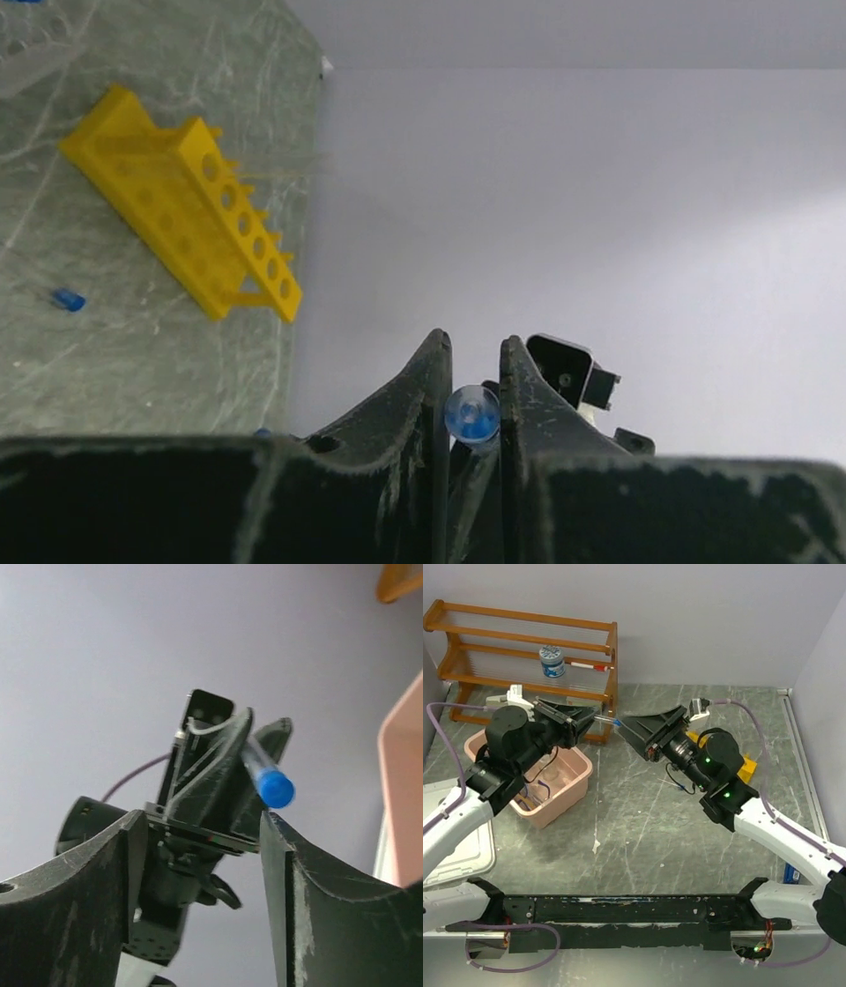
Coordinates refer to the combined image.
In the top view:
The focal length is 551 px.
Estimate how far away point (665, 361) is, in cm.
76.2
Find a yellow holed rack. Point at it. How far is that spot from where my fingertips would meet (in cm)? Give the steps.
Where the fingertips would meet: pixel (480, 341), depth ≈ 14.9 cm
Yellow holed rack: pixel (183, 216), depth ≈ 50.6 cm
Ahead = object depth − fingertip depth = 50.6 − 14.9 = 35.7 cm
Right of the fingertips ≈ -29.1 cm
Down from the fingertips ≈ -7.3 cm
Straight-line distance = √(ahead² + right² + down²) = √(35.7² + (-29.1)² + (-7.3)²) = 46.6 cm
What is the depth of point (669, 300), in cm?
77.2
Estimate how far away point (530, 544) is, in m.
0.032
